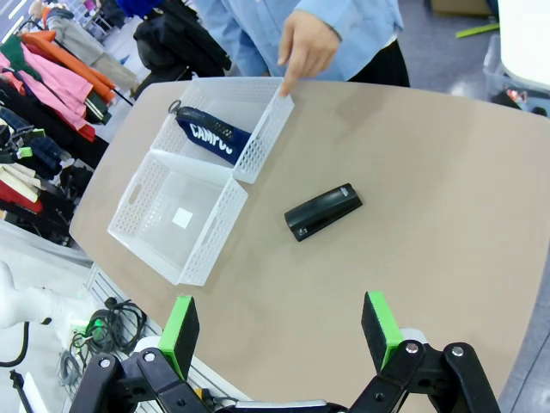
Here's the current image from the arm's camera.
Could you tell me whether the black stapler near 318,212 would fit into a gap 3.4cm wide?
No.
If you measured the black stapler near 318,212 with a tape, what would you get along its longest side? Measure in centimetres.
~11.1cm.
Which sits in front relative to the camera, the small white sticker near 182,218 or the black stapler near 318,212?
The black stapler.
